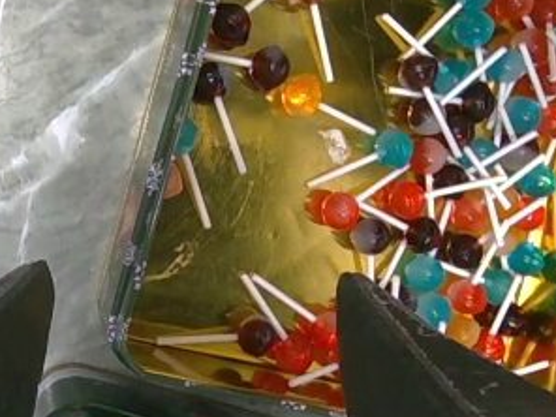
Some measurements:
- The surface at <147, 391> is how far from the camera (mm)? No need to be exact. Reply in plain English.
- 247 millimetres or so.
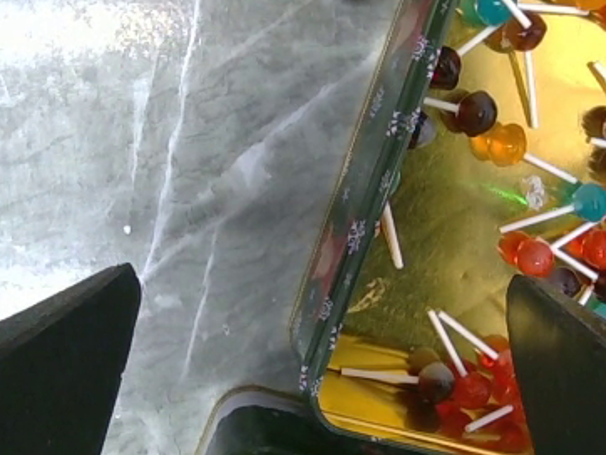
- The surface at <69, 256> is how far from the camera (mm)? No need to be exact. Reply in plain English.
- 228 millimetres or so.
